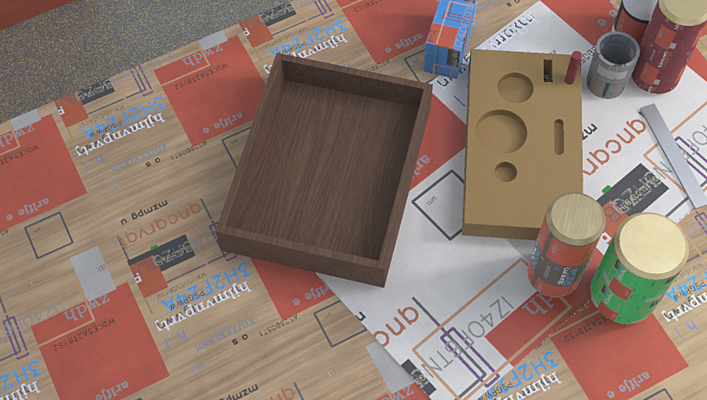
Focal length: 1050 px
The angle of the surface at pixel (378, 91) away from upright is 0°.
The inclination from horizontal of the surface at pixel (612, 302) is 90°.
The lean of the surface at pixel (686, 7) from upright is 90°.
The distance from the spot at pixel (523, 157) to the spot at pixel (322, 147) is 212 mm.
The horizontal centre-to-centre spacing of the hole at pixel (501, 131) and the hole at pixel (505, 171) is 48 mm.
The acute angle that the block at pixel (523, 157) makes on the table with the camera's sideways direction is 85°.
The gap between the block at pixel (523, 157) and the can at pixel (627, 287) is 34 mm.
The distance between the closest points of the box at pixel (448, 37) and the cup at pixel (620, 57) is 136 mm.
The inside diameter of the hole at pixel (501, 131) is 54 mm.
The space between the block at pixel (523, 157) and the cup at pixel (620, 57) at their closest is 10 mm.
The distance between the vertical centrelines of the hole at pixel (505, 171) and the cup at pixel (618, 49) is 175 mm.
